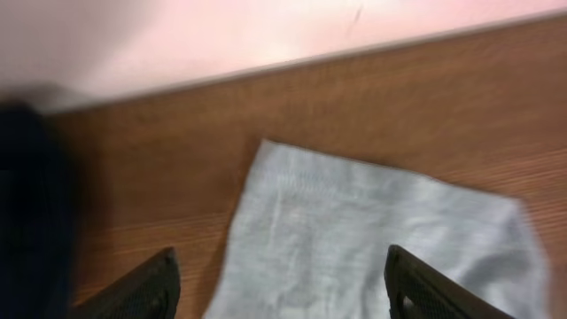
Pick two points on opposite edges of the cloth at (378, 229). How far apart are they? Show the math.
Physical size ≈ 16.9 cm
Opposite edges: (230, 229), (531, 229)
Apparent size = 531 − 230 = 301 px
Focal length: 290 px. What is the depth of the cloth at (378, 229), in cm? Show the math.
Distance = focal length × physical size ÷ apparent size = 290 × 16.9 ÷ 301 = 16.3 cm
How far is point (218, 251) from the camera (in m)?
0.163
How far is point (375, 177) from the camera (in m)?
0.168
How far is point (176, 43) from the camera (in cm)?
16.3
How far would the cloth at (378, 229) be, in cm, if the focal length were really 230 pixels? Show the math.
Distance = focal length × physical size ÷ apparent size = 230 × 16.9 ÷ 301 = 12.9 cm
